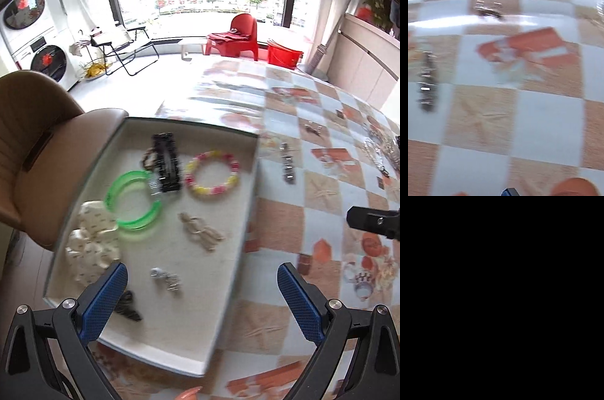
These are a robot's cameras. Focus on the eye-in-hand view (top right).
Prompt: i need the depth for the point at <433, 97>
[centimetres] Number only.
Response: 21.1

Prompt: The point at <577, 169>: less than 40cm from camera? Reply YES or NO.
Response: YES

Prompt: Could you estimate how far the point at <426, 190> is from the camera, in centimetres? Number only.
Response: 17.7

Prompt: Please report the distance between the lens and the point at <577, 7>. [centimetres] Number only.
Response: 24.6

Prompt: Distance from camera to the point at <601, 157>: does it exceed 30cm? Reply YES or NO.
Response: NO

